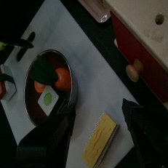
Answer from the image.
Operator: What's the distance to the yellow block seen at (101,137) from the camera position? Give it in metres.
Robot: Approximately 0.192 metres.
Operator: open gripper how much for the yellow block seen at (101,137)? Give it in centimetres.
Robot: I'd say 3.3 centimetres.
